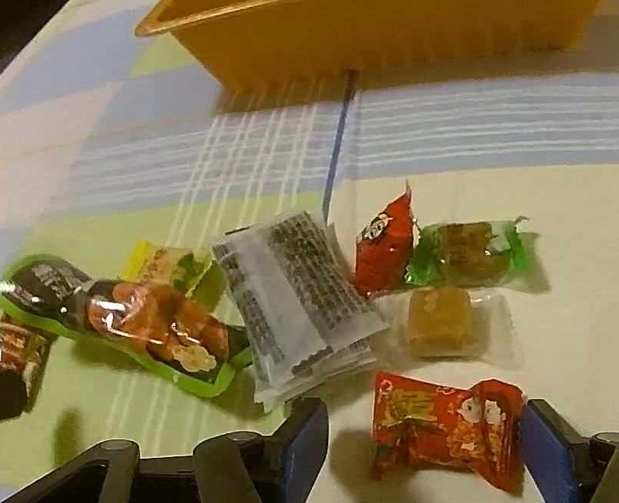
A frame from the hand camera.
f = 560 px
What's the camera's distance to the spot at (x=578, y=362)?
16.7 cm

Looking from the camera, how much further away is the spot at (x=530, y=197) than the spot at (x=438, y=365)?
3.7 cm

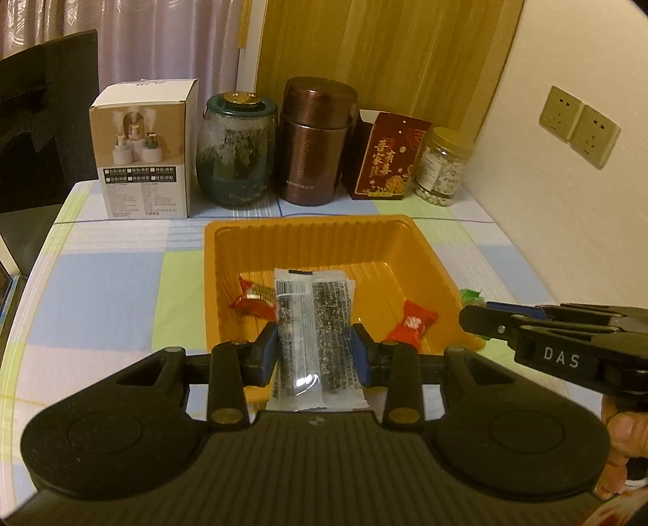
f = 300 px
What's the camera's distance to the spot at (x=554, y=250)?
44.3 cm

